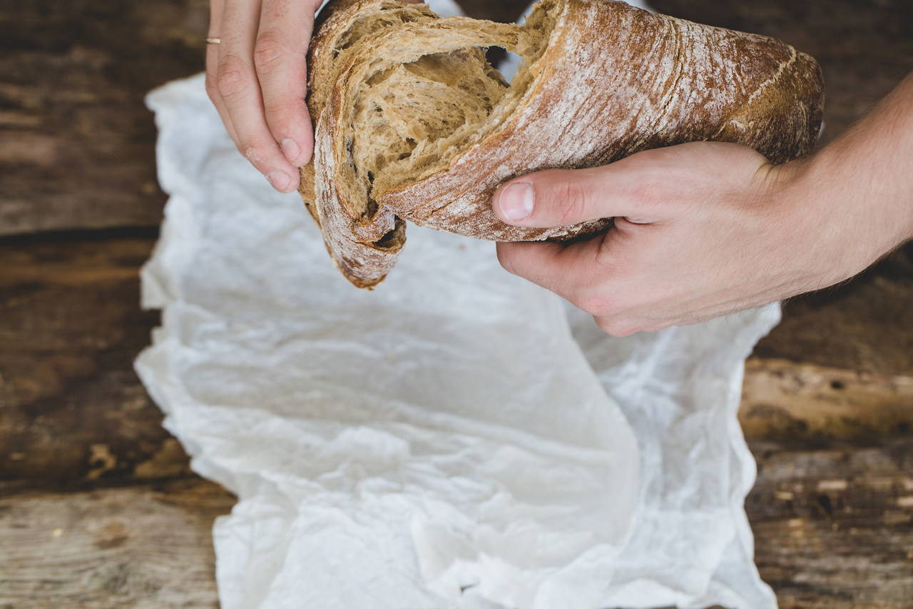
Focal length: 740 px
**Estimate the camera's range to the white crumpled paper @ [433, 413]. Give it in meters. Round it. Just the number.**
0.47

